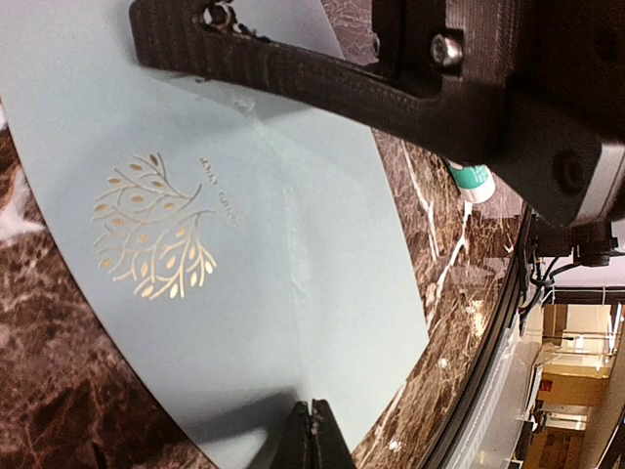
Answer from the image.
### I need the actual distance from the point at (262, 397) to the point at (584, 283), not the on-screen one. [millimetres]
about 802 millimetres

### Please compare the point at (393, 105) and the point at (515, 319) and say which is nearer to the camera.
the point at (393, 105)

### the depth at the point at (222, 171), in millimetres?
about 80 millimetres

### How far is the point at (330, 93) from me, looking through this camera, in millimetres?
about 62 millimetres

